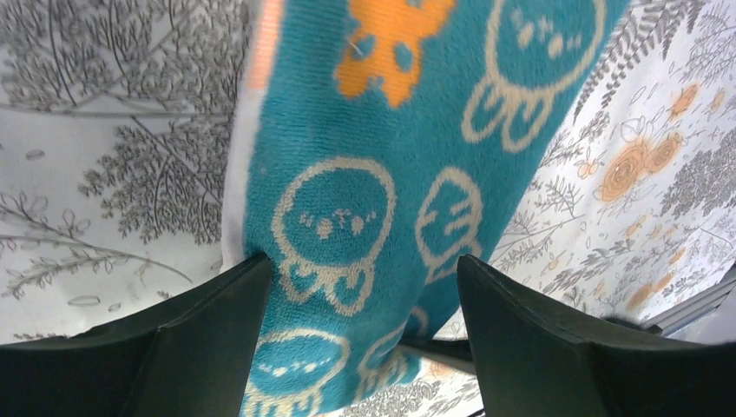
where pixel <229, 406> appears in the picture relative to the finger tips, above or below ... Below.
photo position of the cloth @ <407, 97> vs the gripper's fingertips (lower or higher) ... Higher.
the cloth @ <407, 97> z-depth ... 13 centimeters.
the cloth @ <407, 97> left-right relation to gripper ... Right.
